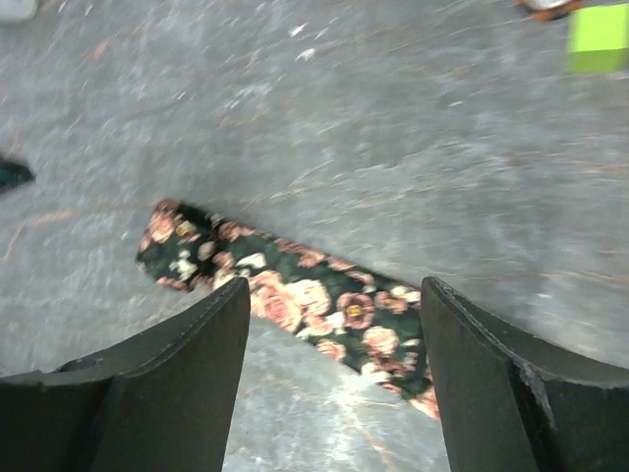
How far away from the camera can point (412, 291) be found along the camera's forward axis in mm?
255

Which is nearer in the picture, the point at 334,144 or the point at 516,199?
the point at 516,199

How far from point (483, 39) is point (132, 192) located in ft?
1.010

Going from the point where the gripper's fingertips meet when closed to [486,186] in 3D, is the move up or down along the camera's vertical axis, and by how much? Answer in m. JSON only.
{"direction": "up", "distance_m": 0.047}

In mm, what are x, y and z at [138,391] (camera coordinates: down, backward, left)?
(24, -67, 27)

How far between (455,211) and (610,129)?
0.309ft

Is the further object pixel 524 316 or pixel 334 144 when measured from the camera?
pixel 334 144

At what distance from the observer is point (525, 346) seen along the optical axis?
0.083 meters

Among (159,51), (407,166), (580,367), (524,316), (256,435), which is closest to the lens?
(580,367)

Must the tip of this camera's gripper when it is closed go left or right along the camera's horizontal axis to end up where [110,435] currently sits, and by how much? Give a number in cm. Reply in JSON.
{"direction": "left", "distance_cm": 3.5}

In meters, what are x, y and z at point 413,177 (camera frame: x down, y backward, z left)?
(-0.038, -0.271, -0.064)

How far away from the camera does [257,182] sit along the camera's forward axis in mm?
326

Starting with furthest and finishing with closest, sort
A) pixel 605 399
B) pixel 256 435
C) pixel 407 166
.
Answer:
pixel 256 435 > pixel 407 166 > pixel 605 399

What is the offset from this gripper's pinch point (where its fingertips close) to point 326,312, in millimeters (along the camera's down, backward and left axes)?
(32, -124, -1)

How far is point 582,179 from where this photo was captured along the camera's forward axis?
22.6 centimetres

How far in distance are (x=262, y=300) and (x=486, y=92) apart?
0.201m

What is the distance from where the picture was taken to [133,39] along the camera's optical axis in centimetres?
41.6

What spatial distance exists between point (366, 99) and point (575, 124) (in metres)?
0.132

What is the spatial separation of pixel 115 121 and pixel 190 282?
20.5 centimetres

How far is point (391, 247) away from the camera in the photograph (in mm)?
271

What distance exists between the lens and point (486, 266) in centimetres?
24.3

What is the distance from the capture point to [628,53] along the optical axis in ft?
0.735

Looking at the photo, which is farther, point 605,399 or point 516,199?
point 516,199

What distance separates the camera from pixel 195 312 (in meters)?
0.110

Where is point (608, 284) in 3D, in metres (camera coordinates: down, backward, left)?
(0.026, -0.214, -0.155)

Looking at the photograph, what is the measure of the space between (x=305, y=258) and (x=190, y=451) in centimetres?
20.0

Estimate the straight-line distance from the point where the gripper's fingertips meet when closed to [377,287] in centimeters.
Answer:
11.8
